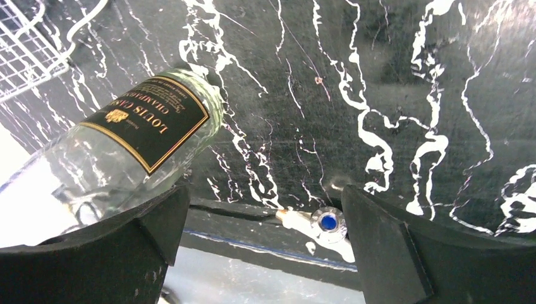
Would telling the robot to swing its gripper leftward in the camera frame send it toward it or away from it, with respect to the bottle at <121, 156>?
Toward it
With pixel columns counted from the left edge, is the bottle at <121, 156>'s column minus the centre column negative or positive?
Negative
